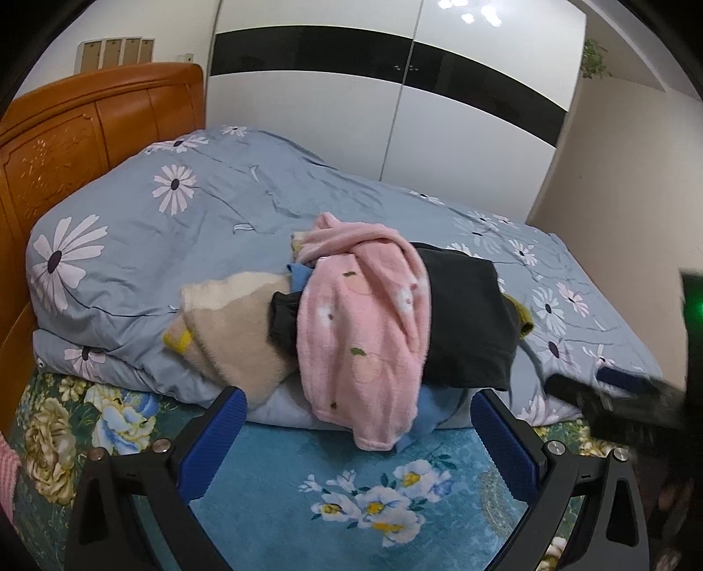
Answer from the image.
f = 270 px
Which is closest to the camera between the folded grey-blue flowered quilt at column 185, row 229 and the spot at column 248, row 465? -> The spot at column 248, row 465
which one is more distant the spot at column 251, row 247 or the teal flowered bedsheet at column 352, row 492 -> The spot at column 251, row 247
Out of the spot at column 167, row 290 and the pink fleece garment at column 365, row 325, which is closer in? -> The pink fleece garment at column 365, row 325
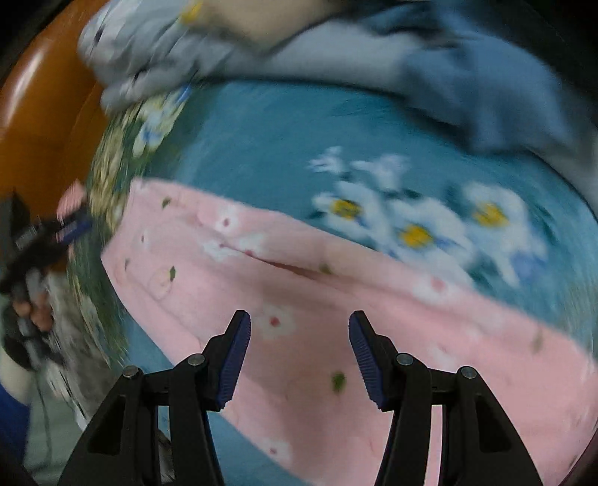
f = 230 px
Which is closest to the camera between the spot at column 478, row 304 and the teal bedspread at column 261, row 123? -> The spot at column 478, row 304
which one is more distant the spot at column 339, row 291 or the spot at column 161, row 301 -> The spot at column 161, row 301
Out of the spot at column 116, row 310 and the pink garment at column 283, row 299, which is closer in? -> The pink garment at column 283, row 299
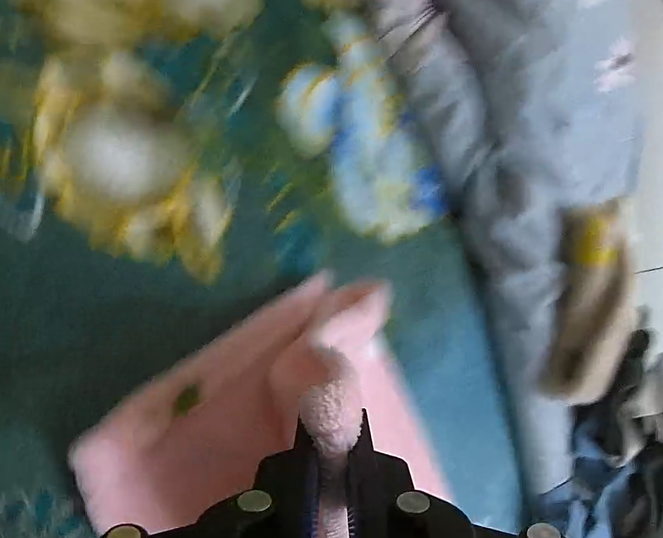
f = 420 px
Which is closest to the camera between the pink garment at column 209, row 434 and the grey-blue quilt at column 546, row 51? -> The pink garment
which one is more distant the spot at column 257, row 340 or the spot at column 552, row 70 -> The spot at column 552, row 70
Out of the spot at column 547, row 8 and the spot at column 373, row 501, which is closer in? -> The spot at column 373, row 501
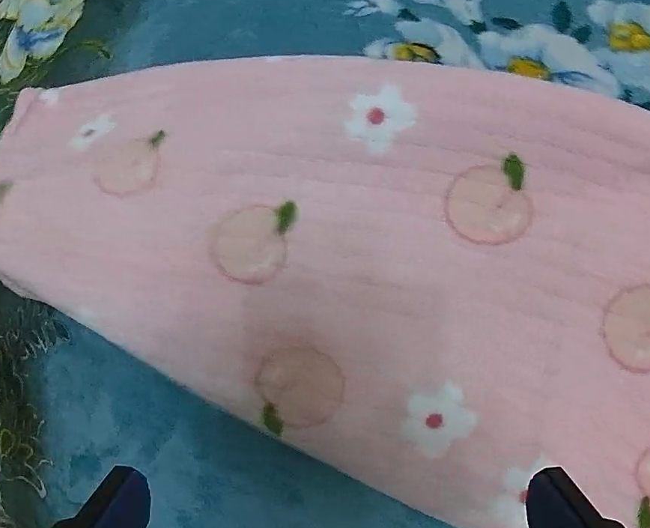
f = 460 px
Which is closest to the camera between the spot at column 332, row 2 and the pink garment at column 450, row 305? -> The pink garment at column 450, row 305
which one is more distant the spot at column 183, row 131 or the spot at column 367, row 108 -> The spot at column 183, row 131
